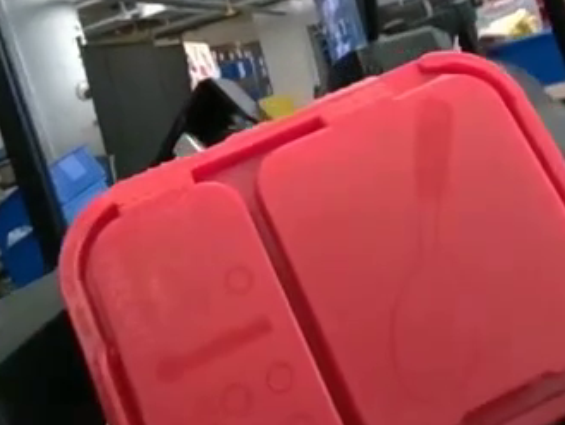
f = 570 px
Measured from the fingertips, the red lid located at (352, 283) is 46 millimetres away.
